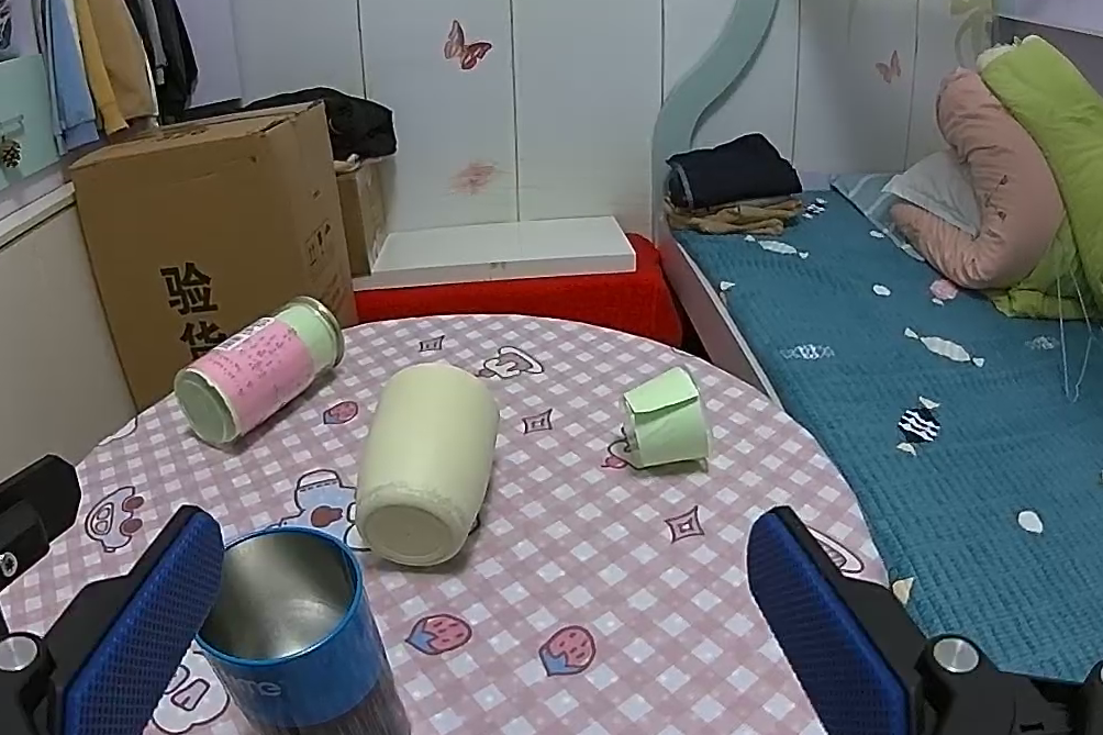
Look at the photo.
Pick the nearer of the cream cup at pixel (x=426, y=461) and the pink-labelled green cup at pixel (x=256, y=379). the cream cup
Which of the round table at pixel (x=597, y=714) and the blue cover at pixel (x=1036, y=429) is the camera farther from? the blue cover
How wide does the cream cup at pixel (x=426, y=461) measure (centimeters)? 7.3 cm
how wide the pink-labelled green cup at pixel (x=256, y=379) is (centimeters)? 6.7 cm
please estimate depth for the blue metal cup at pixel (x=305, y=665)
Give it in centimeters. 19.3 cm
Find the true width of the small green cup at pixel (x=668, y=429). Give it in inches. 2.0 in
